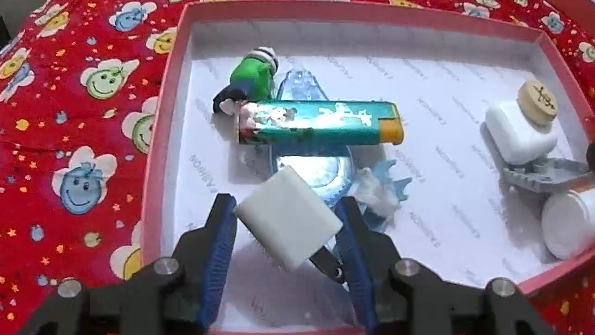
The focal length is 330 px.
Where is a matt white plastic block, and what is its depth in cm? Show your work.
Location: (289, 221)
Opposite edges: (258, 186), (317, 251)
Apparent size = √((317 − 258)² + (251 − 186)²) = 88 px
Real size ≈ 2.8 cm
Distance from the camera = focal length × real size ÷ apparent size = 330 × 2.8 ÷ 88 = 10.5 cm
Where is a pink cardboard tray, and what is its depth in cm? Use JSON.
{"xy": [168, 96], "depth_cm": 15.2}
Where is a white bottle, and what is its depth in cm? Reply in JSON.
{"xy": [519, 129], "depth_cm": 15.8}
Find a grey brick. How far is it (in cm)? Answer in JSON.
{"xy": [541, 172], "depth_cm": 14.5}
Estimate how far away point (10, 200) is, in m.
0.13
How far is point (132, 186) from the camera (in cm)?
14.9
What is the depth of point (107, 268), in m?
0.13
